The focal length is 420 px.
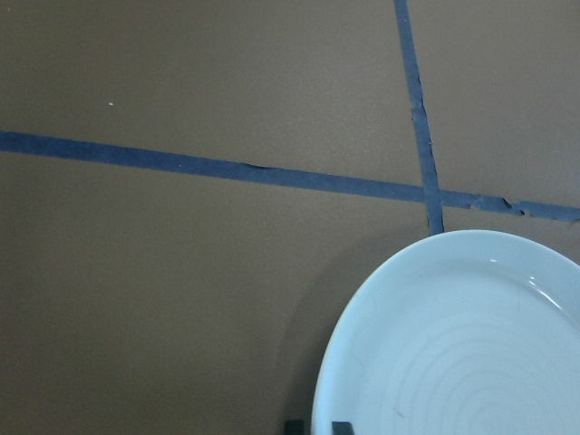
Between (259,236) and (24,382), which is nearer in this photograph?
(24,382)

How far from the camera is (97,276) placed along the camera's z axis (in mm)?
174

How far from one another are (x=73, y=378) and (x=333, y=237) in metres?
0.125

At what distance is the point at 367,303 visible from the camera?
7.10 inches

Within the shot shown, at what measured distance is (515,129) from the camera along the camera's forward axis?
27.0cm

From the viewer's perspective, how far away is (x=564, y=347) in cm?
21.8

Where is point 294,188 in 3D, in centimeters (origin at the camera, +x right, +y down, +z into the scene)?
(0.2, -1.6, 21.2)

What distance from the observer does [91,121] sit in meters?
0.198

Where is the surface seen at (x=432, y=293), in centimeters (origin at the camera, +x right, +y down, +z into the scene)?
(6.8, 3.5, 20.1)

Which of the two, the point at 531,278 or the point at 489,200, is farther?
the point at 489,200

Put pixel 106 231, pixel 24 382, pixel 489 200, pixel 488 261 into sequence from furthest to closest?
pixel 489 200 → pixel 488 261 → pixel 106 231 → pixel 24 382

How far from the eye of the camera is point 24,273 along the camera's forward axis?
0.549 ft

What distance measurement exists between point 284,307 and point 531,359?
5.10 inches

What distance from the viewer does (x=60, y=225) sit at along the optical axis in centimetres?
17.9

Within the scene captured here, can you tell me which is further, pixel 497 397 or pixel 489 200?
pixel 489 200

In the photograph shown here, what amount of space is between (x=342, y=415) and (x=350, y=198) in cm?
10.3

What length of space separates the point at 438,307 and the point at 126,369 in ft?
0.461

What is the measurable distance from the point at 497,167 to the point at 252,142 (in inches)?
5.87

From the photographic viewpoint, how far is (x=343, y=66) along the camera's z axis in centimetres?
25.3

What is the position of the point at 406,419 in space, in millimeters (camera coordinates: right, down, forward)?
(51, 87, 184)

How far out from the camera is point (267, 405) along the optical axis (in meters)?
0.171

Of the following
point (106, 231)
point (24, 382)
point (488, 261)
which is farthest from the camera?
point (488, 261)

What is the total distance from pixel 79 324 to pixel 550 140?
29.1cm
